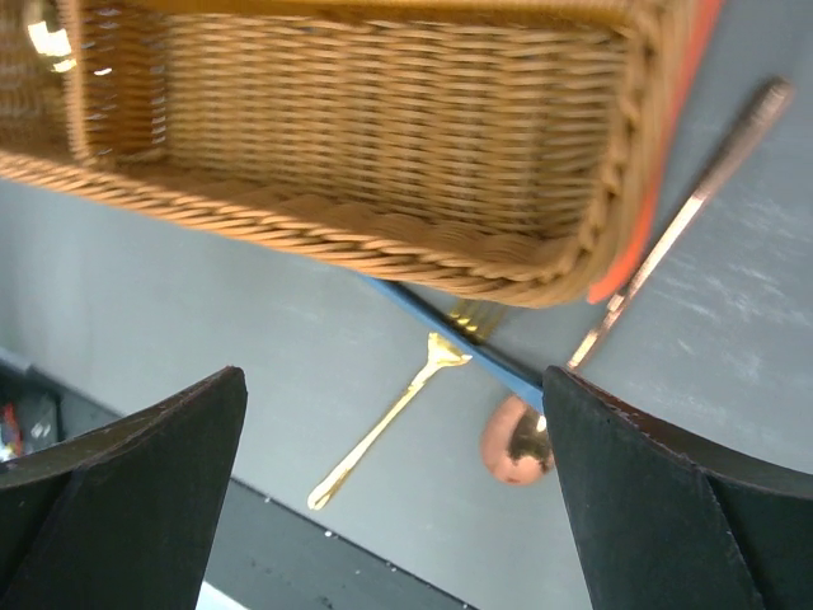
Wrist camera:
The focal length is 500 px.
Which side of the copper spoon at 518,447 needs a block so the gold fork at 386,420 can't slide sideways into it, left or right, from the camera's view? left
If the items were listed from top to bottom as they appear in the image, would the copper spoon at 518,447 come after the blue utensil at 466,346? yes
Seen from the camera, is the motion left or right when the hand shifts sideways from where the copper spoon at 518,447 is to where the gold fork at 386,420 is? left
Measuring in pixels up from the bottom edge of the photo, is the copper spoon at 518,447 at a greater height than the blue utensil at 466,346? no
